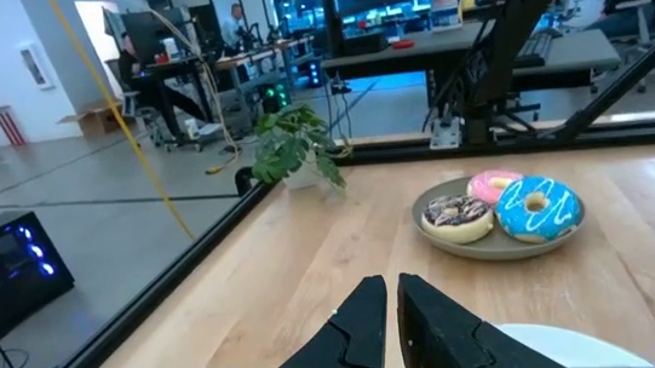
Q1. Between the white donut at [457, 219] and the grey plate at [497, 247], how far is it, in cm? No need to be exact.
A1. The segment joining the grey plate at [497, 247] and the white donut at [457, 219] has a length of 5 cm.

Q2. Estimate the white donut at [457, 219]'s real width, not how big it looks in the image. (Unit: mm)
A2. The estimated width of the white donut at [457, 219] is 81 mm.

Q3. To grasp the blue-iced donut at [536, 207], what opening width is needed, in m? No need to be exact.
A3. Side to side, the width of the blue-iced donut at [536, 207] is about 0.08 m.

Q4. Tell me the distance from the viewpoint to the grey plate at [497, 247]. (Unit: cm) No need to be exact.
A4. Looking through the camera, the grey plate at [497, 247] is about 43 cm away.

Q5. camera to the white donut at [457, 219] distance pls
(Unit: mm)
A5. Relative to the camera, the white donut at [457, 219] sits at a depth of 450 mm.

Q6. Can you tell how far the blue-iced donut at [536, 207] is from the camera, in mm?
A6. Along the camera's viewing axis, the blue-iced donut at [536, 207] is 427 mm out.

